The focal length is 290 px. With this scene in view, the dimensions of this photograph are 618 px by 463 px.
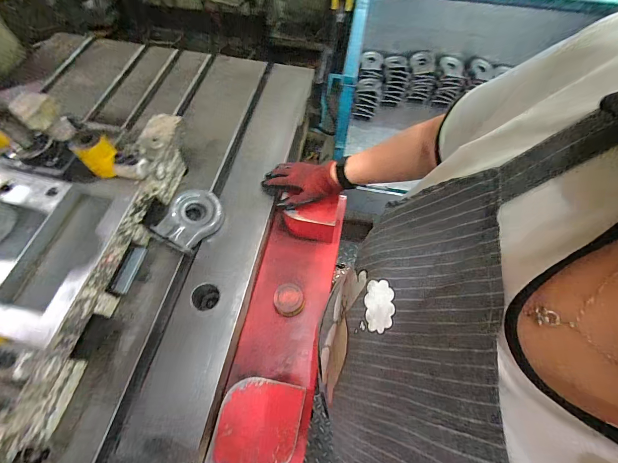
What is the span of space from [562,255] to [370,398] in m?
0.160

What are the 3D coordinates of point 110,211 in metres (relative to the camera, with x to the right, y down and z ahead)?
(-0.342, -0.035, 0.503)

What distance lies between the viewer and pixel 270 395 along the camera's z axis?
43.9cm

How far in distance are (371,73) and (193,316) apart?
125.7 centimetres

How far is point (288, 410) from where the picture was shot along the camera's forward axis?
0.428 meters

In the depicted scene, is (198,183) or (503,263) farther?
(198,183)

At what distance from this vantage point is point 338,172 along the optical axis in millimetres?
554

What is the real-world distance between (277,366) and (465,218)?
0.441 meters

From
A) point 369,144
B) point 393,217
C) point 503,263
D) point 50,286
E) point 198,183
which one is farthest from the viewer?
point 369,144

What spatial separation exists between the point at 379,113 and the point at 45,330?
130.6 cm

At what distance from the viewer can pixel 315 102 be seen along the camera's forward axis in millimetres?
907

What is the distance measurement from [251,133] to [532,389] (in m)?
0.707

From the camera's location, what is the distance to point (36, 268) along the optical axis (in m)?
0.463

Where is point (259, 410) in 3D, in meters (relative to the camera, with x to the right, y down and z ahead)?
(-0.072, 0.265, 0.430)

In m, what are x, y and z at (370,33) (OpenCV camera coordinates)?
(0.259, -0.840, 1.237)

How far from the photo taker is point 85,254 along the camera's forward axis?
517 millimetres

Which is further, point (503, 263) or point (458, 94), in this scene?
point (458, 94)

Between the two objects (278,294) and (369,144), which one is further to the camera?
(369,144)

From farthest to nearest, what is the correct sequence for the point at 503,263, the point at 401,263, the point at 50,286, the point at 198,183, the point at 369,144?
the point at 369,144 > the point at 198,183 > the point at 50,286 > the point at 401,263 > the point at 503,263

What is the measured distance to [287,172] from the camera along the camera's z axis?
2.007 feet

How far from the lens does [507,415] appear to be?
6.02 inches

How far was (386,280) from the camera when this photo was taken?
25.4 cm

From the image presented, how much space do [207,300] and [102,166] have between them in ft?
0.991
